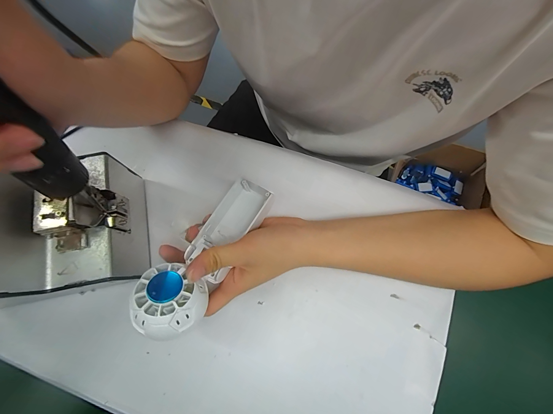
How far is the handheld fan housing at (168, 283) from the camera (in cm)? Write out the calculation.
Edges: (135, 329), (271, 193)
Real size ≈ 18.7 cm
Size in the image = √((271 − 135)² + (329 − 193)²) = 192 px
Focal length ≈ 260 px
Depth = focal length × real size / size in the image = 260 × 18.7 / 192 = 25.3 cm
